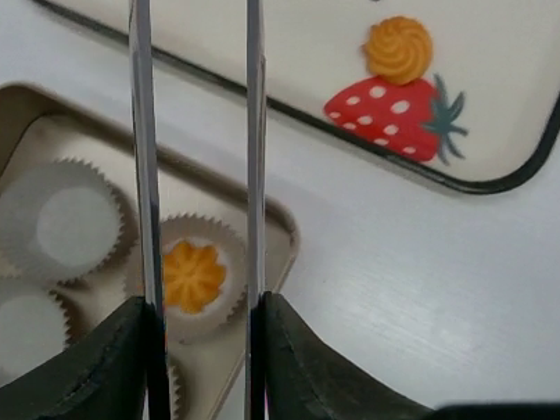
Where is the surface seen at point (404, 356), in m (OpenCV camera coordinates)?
(0.071, 0.085, 0.321)

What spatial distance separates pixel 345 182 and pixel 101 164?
0.15 m

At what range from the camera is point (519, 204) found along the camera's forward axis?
337mm

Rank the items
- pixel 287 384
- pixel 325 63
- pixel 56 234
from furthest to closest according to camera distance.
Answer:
1. pixel 325 63
2. pixel 56 234
3. pixel 287 384

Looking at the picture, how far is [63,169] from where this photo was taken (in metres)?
0.31

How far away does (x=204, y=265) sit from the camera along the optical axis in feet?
1.03

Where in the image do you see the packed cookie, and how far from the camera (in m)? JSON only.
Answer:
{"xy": [193, 276], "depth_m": 0.311}

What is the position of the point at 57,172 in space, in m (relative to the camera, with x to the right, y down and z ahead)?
(-0.131, -0.022, 0.313)

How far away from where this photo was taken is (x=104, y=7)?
344mm

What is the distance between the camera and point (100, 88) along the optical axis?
33.9 cm

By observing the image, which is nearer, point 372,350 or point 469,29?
point 372,350

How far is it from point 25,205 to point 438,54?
26.5 centimetres

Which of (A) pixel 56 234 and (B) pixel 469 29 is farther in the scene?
(B) pixel 469 29

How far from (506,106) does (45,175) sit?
0.28 meters

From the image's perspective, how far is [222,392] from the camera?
308mm

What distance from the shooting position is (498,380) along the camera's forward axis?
1.053 ft

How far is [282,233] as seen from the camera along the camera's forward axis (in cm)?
32.8

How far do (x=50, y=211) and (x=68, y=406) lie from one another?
273mm
